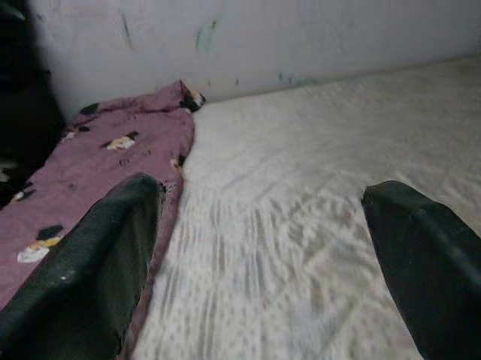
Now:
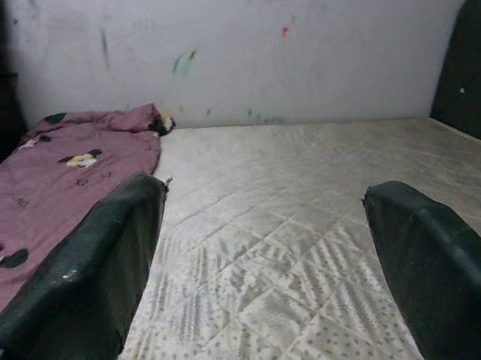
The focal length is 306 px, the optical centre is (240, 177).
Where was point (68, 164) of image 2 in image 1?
[108, 148]
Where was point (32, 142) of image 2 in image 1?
[72, 133]
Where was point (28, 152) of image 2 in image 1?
[71, 143]
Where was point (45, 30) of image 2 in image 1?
[68, 21]
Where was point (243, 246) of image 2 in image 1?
[297, 203]
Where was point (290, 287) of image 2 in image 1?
[355, 237]
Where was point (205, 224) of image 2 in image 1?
[253, 187]
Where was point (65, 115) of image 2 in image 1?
[97, 105]
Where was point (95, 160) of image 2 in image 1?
[133, 142]
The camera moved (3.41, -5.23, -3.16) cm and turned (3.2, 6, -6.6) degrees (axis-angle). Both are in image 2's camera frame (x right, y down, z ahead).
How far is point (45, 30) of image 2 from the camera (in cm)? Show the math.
In image 1: (68, 21)
Lens distortion: small
With the camera's turn undone = (68, 21) rotated by (-3.2, -6, 6.6) degrees = (48, 12)
Disparity in y = 12 - 30 = -18 px
Pixels from centre = 12 - 177 = -165 px
Depth = (focal length * move down - pixels from centre * move ahead) / disparity = (306 * (-5.23) - (-165) * (-3.16)) / (-18) = (-1600.38 - 521.4) / (-18) = -2121.78 / (-18) = 117.9 cm
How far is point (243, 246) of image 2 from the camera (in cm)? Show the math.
In image 1: (297, 203)
Lens distortion: small
With the camera's turn undone = (297, 203) rotated by (-3.2, -6, 6.6) degrees = (260, 224)
Disparity in y = 224 - 246 = -22 px
Pixels from centre = 224 - 177 = 47 px
Depth = (focal length * move down - pixels from centre * move ahead) / disparity = (306 * (-5.23) - 47 * (-3.16)) / (-22) = (-1600.38 - (-148.52)) / (-22) = -1451.86 / (-22) = 66.0 cm
